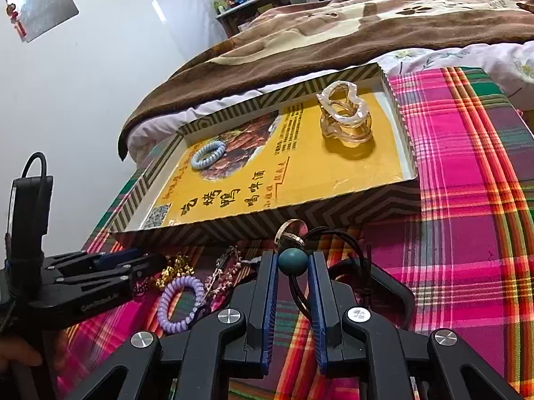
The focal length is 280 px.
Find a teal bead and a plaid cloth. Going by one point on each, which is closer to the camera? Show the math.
Teal bead: at (293, 262), depth ≈ 11.8 cm
Plaid cloth: at (495, 259), depth ≈ 13.9 cm
Depths: 11.8 < 13.9
Closer: teal bead
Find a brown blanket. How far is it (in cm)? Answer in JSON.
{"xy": [252, 60], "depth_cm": 86.9}
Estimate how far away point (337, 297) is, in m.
0.09
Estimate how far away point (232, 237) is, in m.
0.24
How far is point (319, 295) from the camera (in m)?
0.09
